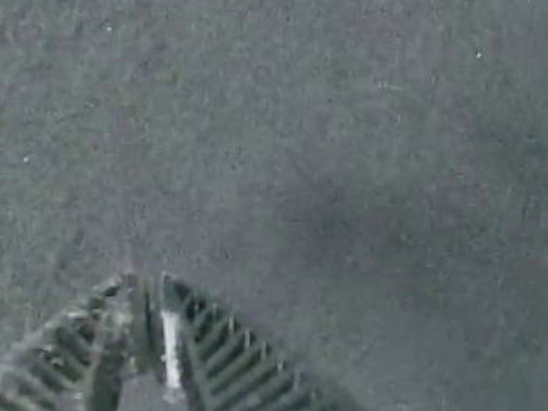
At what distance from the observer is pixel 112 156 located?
197 mm

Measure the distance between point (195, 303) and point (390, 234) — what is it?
0.114 meters

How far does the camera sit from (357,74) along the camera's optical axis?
0.216 metres

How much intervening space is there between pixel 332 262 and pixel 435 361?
4.9cm

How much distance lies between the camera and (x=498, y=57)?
0.752 feet

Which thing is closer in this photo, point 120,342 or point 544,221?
point 120,342

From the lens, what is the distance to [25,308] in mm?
194

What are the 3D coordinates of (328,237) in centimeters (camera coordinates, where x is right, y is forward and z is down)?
(1.7, 21.9, 1.0)

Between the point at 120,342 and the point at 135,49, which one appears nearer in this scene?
the point at 120,342

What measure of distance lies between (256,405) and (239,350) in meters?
0.014

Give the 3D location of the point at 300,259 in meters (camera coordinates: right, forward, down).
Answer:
(0.008, 0.217, 0.016)

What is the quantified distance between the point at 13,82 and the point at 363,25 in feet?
0.337

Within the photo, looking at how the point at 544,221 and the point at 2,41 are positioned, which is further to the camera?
the point at 544,221

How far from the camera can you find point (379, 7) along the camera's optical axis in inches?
8.51

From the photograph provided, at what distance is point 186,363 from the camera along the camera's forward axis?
11.1 centimetres

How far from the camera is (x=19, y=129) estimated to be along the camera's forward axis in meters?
0.189

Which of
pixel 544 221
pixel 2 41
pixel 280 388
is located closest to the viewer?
pixel 280 388

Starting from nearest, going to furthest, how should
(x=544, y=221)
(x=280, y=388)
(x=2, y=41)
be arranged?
(x=280, y=388)
(x=2, y=41)
(x=544, y=221)

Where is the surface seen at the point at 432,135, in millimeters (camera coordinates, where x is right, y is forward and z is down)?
(49, 226, -22)

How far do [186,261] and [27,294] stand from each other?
0.046 metres

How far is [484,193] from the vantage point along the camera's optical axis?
0.233m

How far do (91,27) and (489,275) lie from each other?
0.477ft

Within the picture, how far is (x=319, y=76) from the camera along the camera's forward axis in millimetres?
213
